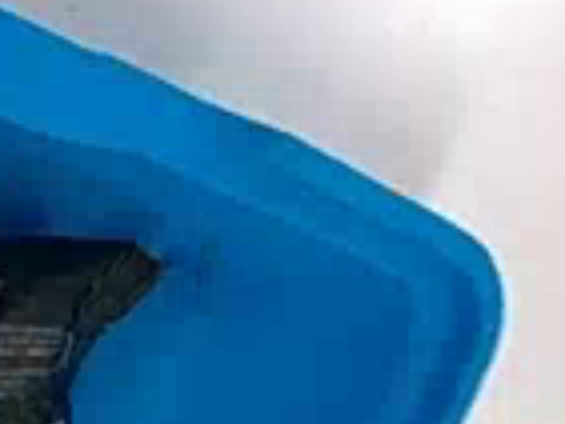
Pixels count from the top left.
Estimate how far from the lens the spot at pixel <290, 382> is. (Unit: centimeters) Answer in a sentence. The distance from the camera to the spot at pixel <290, 382> is 21.4 centimeters.
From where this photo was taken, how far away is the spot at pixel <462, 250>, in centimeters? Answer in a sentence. The camera is separated from the spot at pixel <462, 250> by 18.6 centimeters.
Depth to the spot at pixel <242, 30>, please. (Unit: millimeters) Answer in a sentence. The spot at pixel <242, 30> has a depth from the camera of 235 millimeters.
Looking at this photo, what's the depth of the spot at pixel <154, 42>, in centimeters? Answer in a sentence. The z-distance from the camera to the spot at pixel <154, 42> is 22.2 centimeters.
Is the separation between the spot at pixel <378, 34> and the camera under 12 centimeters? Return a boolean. false
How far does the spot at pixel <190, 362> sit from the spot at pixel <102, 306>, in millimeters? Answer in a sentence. Taking depth into account, the spot at pixel <102, 306> and the spot at pixel <190, 362> are 53 millimeters apart.
